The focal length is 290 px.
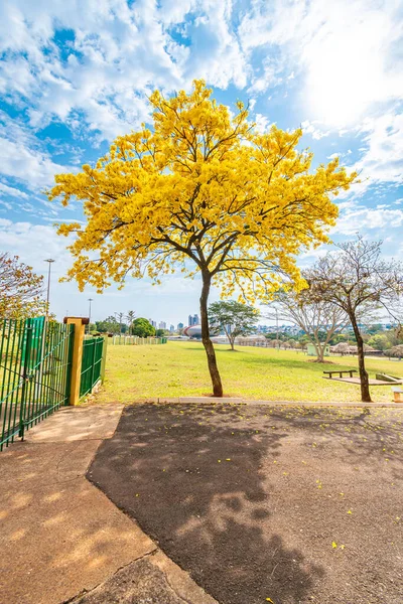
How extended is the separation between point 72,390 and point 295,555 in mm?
6835

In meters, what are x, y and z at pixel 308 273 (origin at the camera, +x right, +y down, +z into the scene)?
(4.99, -1.33, 13.38)

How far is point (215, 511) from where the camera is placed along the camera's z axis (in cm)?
338

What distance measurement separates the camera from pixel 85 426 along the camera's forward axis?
6.21 metres

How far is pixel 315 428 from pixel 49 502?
5.73 meters

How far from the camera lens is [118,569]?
2486 mm

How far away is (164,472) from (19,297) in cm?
1199

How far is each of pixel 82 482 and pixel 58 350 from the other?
145 inches

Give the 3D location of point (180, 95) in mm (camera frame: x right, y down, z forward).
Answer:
(-620, -6212, 8641)

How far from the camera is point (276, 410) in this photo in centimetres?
852

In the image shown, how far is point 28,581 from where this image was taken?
235cm

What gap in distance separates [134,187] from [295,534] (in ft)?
29.4

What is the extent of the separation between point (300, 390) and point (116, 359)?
14.4 meters

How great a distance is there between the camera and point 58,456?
4.69 m

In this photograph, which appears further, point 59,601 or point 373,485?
point 373,485

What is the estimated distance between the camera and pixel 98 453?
15.9 feet

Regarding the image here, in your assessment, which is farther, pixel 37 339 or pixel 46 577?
pixel 37 339

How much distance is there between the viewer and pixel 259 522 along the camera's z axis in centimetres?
322

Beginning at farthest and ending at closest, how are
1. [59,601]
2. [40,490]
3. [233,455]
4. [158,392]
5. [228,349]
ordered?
1. [228,349]
2. [158,392]
3. [233,455]
4. [40,490]
5. [59,601]

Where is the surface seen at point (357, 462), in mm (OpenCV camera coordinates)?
(2728, 2816, 5047)

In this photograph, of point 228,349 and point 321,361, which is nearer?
point 321,361

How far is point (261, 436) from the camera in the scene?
6.07 meters

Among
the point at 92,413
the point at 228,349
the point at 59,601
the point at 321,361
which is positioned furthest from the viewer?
the point at 228,349
